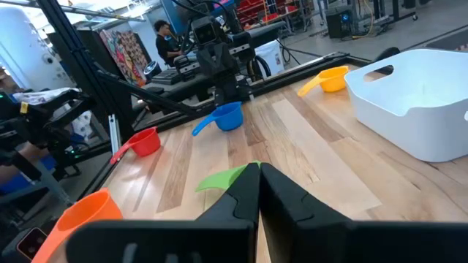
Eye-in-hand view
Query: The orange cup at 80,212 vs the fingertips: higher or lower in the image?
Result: Lower
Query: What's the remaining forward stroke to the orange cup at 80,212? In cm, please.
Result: 22.4 centimetres
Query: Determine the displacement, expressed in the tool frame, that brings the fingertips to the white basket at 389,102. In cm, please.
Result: Right: 26.8 centimetres, down: 4.2 centimetres and forward: 33.2 centimetres
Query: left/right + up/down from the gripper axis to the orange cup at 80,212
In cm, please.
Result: Left: 27.4 centimetres and down: 20.6 centimetres
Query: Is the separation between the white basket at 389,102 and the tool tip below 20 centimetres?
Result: Nope
